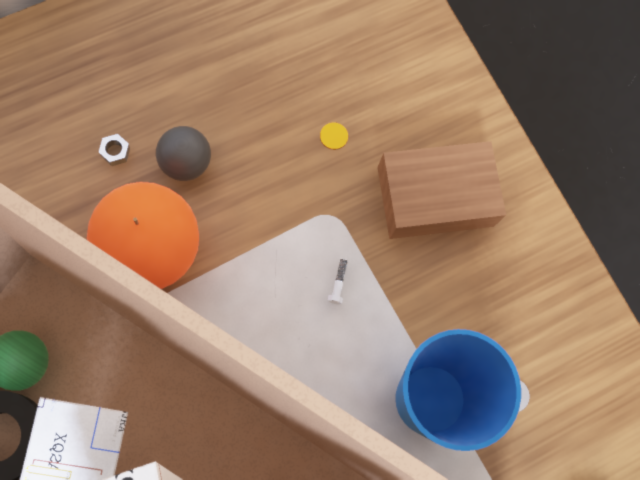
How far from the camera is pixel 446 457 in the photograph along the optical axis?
0.587 metres

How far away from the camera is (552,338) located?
61.6 cm

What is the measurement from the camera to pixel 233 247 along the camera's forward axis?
2.015 feet

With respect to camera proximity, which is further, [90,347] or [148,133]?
[148,133]

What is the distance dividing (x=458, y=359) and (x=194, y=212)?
0.218 meters

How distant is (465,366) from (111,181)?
288 mm

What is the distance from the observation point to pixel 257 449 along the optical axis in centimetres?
57.6

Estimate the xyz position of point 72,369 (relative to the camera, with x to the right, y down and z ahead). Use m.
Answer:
(-0.171, 0.090, 0.579)

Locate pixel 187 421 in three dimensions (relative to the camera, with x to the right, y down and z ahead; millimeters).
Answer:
(-91, 125, 577)

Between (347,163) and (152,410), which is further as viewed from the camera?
(347,163)

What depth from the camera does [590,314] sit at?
2.044 feet

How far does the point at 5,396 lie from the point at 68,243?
22.0cm

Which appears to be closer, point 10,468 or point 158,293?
point 158,293

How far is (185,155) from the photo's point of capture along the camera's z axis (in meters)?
0.589

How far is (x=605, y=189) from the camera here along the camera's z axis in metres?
1.390

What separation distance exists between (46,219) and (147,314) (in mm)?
84

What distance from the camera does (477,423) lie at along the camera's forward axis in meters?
0.549

